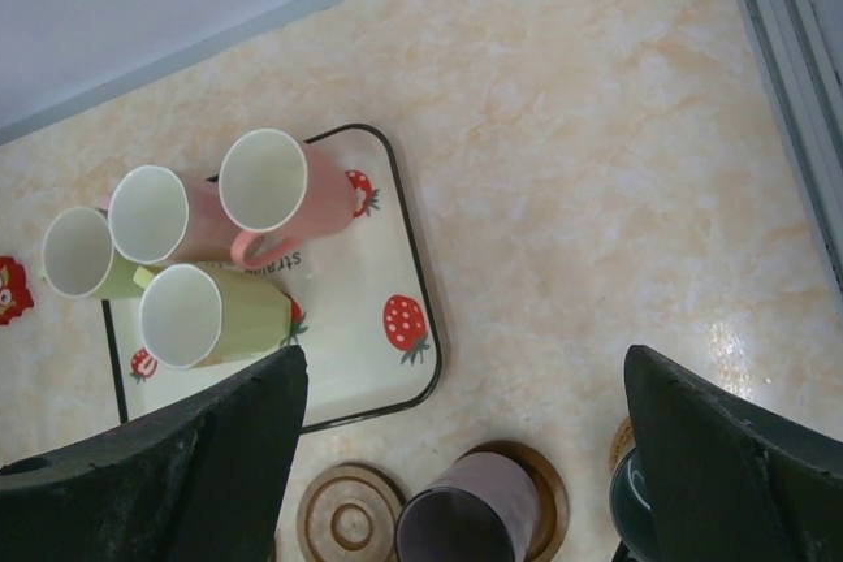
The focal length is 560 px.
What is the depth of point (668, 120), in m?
0.467
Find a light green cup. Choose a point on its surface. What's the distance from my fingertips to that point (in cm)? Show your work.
Where the fingertips would meet: pixel (465, 352), depth ~ 14.9 cm
Light green cup: pixel (214, 312), depth ~ 43.6 cm
Ahead = object depth - fingertip depth = 43.6 - 14.9 = 28.7 cm
Right of the fingertips ~ -20.4 cm
Down from the fingertips ~ 0.9 cm
Distance = sqrt(ahead**2 + right**2 + down**2) = sqrt(28.7**2 + (-20.4)**2 + 0.9**2) = 35.2 cm
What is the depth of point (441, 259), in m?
0.509
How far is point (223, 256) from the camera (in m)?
0.496
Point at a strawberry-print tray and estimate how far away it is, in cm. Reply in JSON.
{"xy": [351, 282], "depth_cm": 52.7}
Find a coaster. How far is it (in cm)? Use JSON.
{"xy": [351, 504], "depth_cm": 50.5}
